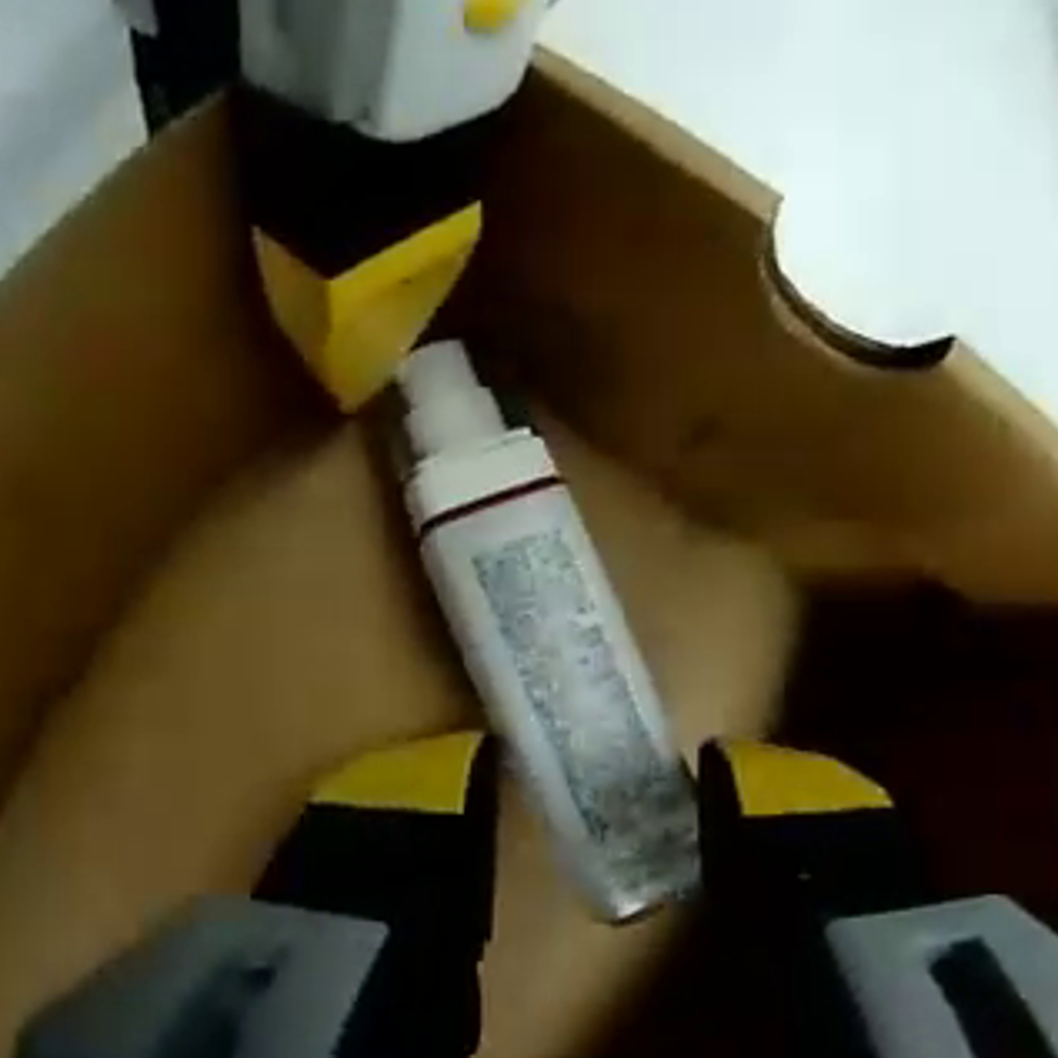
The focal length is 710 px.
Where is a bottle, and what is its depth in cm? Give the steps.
Position in the image: (535, 615)
Edge pixels: (466, 659), (613, 596)
Size in pixels = √((613 − 466)² + (659 − 596)²) = 160 px
Actual size ≈ 2.8 cm
Distance = focal length × actual size / size in pixels = 710 × 2.8 / 160 = 12.4 cm
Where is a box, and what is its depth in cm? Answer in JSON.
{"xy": [105, 599], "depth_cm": 11.7}
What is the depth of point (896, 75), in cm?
28.9
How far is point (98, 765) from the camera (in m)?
0.111
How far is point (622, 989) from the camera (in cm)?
11.7
